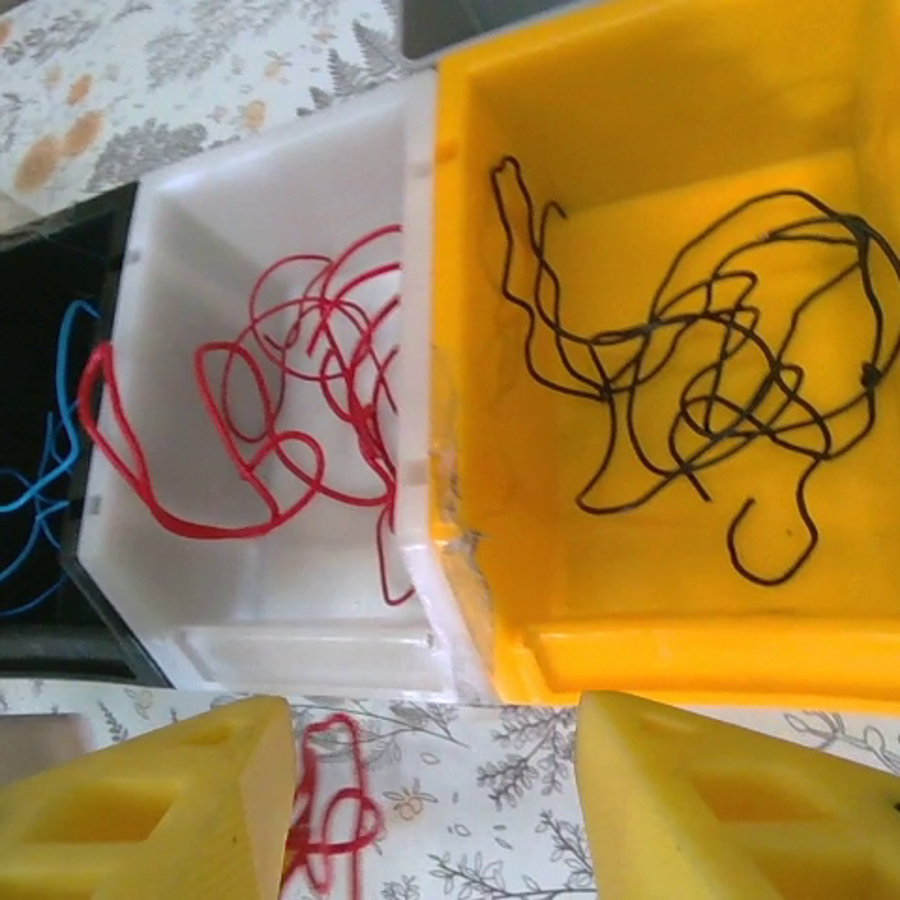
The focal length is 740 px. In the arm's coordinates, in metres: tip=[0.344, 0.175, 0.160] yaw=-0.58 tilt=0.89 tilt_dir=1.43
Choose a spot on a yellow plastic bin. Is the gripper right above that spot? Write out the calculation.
Yellow plastic bin: pixel (702, 657)
Going straight down, the gripper lands at: (657, 715)
Gap right in the picture: about 0.020 m
Gap up in the picture: about 0.013 m
Picture right, in the arm's axes = (cos(yaw), sin(yaw)) = (cos(-0.58), sin(-0.58)) = (0.836, -0.548)
Picture up, in the arm's axes = (-sin(yaw), cos(yaw)) = (0.548, 0.836)
Move = gap right * picture right + gap up * picture up = 0.020 * (0.836, -0.548) + 0.013 * (0.548, 0.836) = (0.024, 0.000) m
New position = tip + move = (0.344, 0.175) + (0.024, 0.000) = (0.368, 0.175) m
Length of the move = sqrt(0.024^2 + 0.000^2) = 0.024 m
Lined up (within 0.02 m)? 0.024 >= 0.02, so no
